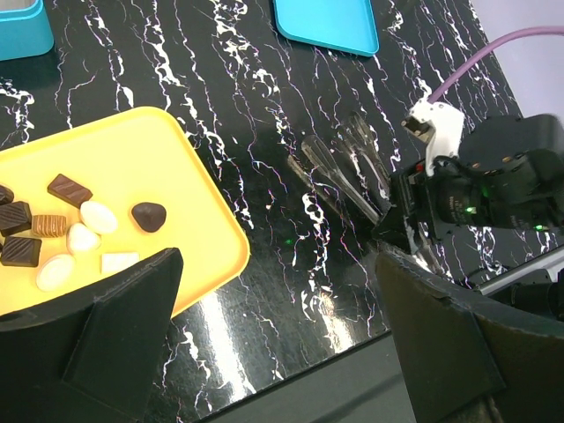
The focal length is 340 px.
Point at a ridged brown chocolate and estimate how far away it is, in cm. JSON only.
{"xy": [14, 213], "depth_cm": 31.1}
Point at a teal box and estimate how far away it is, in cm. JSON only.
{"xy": [26, 35], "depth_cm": 34.9}
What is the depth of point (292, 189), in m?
0.452
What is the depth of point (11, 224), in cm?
30.8
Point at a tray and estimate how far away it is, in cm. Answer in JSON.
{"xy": [341, 25], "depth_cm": 57.1}
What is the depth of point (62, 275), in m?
0.316
